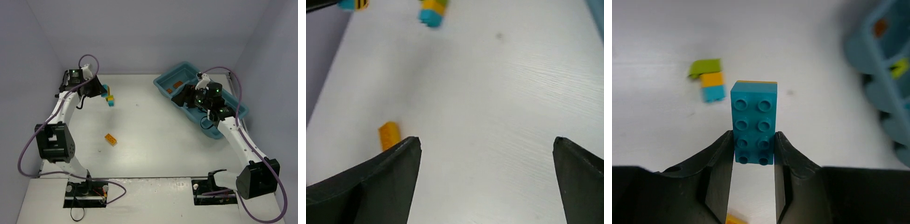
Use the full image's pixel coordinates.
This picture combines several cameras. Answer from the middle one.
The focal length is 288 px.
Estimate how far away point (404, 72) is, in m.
0.57
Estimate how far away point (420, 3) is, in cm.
59.4
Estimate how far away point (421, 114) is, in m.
0.52
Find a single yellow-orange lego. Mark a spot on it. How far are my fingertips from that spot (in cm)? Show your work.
Where the fingertips would meet: pixel (485, 142), depth ≈ 14.9 cm
Single yellow-orange lego: pixel (389, 134), depth ≈ 51.8 cm
Ahead = object depth - fingertip depth = 51.8 - 14.9 = 36.9 cm
Right of the fingertips ≈ -17.4 cm
Down from the fingertips ≈ 3.7 cm
Distance = √(ahead² + right² + down²) = √(36.9² + (-17.4)² + 3.7²) = 41.0 cm
